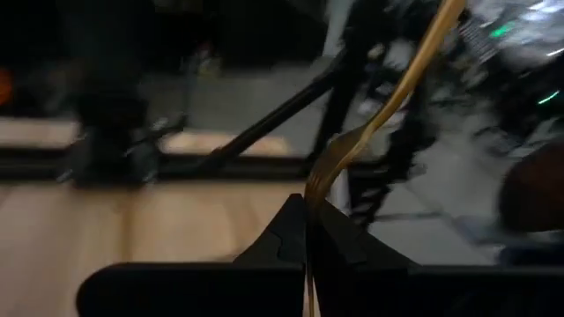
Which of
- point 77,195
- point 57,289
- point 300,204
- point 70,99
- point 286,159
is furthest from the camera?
point 286,159

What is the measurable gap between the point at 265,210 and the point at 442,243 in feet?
5.67

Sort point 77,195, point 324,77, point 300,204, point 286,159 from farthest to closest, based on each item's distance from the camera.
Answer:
point 286,159 → point 324,77 → point 77,195 → point 300,204

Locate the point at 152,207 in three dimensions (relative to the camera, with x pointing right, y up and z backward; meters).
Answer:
(-0.189, -0.066, -0.409)

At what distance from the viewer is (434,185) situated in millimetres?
2458

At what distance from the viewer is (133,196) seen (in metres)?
0.42

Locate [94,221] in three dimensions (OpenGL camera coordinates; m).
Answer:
(-0.242, -0.077, -0.362)

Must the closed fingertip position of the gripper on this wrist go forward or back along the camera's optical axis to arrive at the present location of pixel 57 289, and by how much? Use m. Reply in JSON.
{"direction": "forward", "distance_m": 0.173}

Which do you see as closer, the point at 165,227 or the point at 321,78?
the point at 165,227

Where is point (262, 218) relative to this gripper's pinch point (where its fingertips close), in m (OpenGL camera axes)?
(-0.044, -0.072, -0.341)

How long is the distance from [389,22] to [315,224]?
1.475 ft

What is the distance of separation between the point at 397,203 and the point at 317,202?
215.5 cm

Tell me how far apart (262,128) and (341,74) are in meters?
0.16

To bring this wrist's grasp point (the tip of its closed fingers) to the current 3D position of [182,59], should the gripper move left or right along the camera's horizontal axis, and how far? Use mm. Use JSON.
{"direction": "left", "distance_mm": 68}

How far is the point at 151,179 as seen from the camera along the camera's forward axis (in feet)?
1.45

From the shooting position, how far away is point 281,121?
1.565 ft

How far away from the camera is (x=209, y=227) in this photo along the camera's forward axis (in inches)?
16.01

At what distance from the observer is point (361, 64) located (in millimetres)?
464

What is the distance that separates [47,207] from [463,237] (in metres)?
2.21

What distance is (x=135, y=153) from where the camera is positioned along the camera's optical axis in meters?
0.44

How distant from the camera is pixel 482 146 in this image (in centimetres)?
322.0

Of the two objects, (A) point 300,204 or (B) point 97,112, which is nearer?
(A) point 300,204

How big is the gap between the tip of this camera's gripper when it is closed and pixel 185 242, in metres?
0.31

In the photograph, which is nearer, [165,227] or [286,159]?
[165,227]

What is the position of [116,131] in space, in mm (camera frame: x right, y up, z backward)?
(-239, 42, -405)

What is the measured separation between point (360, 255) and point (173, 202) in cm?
41.2

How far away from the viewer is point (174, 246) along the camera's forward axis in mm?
361
